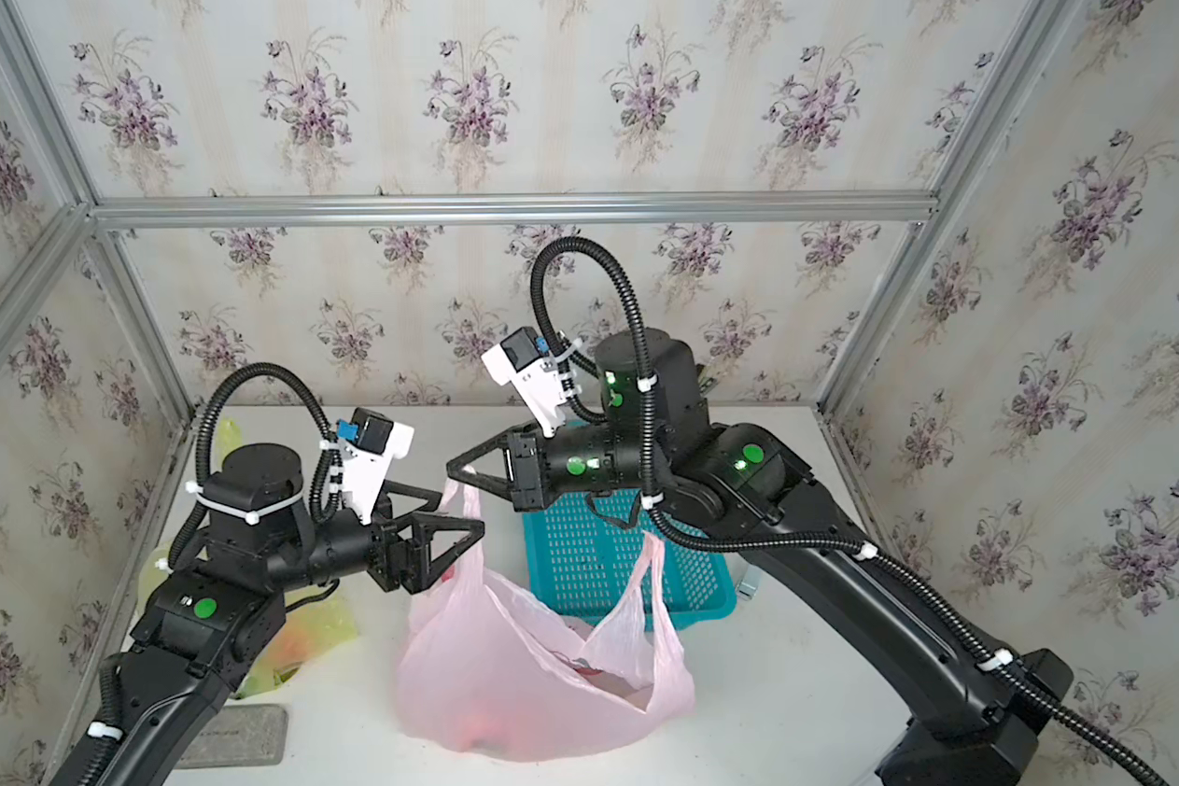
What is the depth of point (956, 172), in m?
0.919
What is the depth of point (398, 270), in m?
1.068
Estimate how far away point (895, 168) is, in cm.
94.9
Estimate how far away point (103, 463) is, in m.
1.009
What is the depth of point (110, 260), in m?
0.989
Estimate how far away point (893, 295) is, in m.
1.067
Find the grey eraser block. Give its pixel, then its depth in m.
(250, 735), 0.820 m
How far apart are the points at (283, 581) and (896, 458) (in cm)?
99.9
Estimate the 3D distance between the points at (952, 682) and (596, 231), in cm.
80.4
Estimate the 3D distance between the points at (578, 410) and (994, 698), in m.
0.340
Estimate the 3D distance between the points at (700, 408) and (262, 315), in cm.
82.0
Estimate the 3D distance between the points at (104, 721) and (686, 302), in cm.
98.6
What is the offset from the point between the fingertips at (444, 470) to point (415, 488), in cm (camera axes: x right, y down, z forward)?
-3.0, 1.8, 3.7
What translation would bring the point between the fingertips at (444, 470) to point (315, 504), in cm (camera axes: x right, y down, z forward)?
-9.8, 2.8, -7.6
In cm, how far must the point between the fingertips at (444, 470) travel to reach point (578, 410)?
13.3
